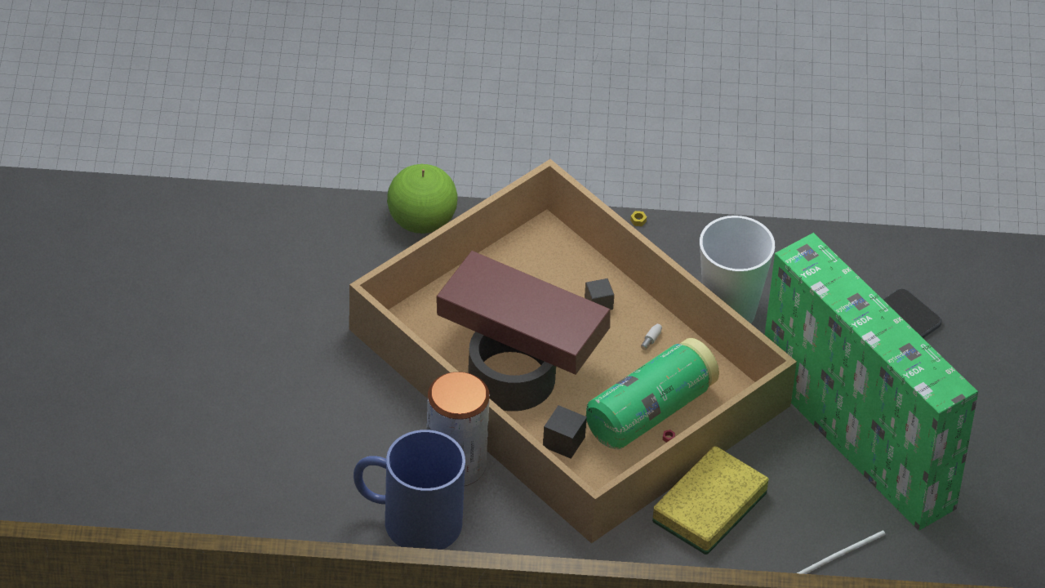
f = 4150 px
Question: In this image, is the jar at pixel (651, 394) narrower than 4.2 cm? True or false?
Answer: false

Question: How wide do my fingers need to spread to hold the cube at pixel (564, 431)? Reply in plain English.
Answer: From the image, the width of the cube at pixel (564, 431) is estimated at 4 cm.

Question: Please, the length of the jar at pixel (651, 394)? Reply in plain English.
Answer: A ruler laid along the jar at pixel (651, 394) would read about 16 cm.

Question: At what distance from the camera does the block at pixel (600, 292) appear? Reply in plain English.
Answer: The range from the camera to the block at pixel (600, 292) is 465 cm.

